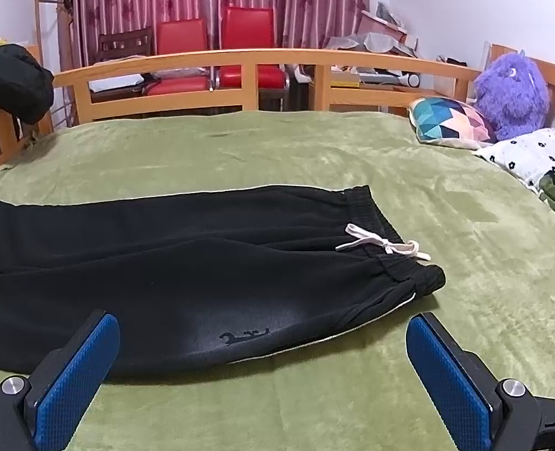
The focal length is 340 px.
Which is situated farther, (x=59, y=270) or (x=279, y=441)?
(x=59, y=270)

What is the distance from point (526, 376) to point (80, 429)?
53.9 centimetres

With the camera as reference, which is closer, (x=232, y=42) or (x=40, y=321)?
(x=40, y=321)

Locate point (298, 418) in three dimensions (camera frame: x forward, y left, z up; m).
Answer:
(0.313, -0.023, -0.202)

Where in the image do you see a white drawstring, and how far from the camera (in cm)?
(385, 244), 53.5 cm

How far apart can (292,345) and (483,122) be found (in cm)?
116.5

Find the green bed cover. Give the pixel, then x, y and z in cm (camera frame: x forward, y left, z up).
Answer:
(290, 441), at (29.0, -1.5, -21.8)

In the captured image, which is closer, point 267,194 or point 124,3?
point 267,194

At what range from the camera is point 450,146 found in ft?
3.396

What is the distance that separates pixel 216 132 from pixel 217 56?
1.000 ft

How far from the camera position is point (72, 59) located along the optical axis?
210.4 cm

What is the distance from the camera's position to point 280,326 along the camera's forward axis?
41.7 centimetres

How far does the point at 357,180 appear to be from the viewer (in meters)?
0.795

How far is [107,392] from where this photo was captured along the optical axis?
318 millimetres

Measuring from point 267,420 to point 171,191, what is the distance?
56.0 cm

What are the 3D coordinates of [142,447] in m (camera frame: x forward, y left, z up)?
(0.268, 0.133, -0.226)

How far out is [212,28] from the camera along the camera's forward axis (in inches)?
82.93

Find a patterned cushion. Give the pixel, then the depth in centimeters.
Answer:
(449,120), 105.1 centimeters

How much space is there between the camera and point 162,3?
198.6 cm

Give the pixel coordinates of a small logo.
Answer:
(244, 338)

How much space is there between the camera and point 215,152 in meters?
0.923
